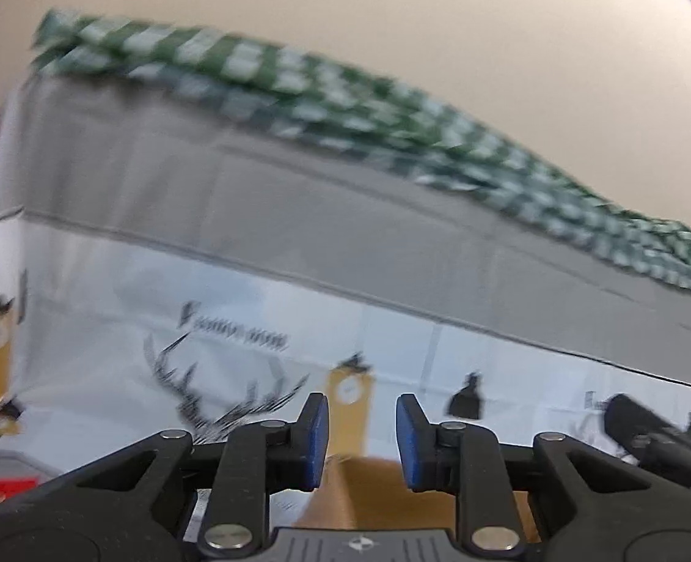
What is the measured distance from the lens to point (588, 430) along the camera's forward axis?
0.637m

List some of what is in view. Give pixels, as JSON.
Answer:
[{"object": "red packet", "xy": [5, 493]}]

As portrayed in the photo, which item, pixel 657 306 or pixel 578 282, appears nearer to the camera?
pixel 578 282

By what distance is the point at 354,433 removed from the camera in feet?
1.754

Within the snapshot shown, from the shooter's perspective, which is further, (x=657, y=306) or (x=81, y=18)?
(x=657, y=306)

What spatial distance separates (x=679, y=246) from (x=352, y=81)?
781mm

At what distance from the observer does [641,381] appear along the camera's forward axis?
0.709m

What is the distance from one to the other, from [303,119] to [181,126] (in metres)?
0.145

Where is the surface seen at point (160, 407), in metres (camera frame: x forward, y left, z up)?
(0.458, 0.205, -0.138)

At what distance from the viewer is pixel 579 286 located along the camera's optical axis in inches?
26.69

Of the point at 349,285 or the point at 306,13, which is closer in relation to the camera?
the point at 349,285

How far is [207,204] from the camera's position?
1.653 feet

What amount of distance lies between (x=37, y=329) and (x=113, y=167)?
0.673ft

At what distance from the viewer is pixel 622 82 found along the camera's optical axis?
80.2cm

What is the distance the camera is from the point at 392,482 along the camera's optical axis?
348 millimetres

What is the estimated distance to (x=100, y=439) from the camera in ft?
1.323

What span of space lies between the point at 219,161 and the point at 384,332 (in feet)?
0.953

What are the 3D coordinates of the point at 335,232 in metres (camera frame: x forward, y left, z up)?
(0.551, 0.013, 0.059)
